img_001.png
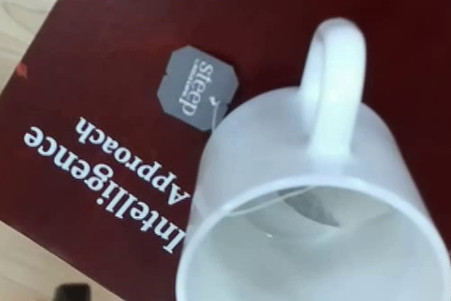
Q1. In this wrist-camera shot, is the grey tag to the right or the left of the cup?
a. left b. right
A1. a

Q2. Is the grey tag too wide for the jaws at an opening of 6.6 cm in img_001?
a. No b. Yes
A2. a

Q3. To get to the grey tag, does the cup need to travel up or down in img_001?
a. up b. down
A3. a

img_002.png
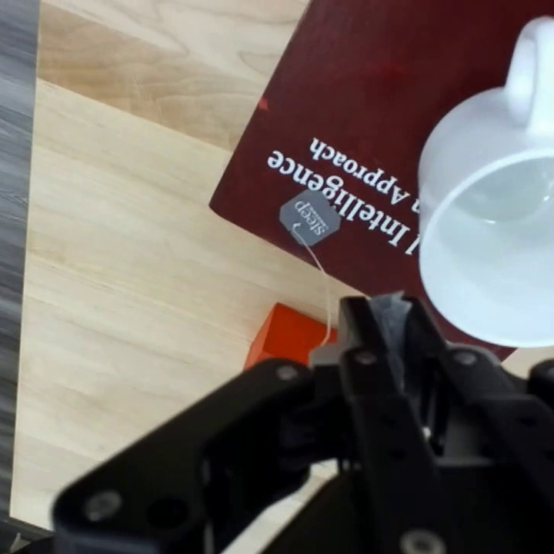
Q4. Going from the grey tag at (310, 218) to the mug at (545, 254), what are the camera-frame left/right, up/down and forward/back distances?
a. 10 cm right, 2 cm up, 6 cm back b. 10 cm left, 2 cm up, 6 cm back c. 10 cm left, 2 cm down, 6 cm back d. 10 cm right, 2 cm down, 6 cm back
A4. d

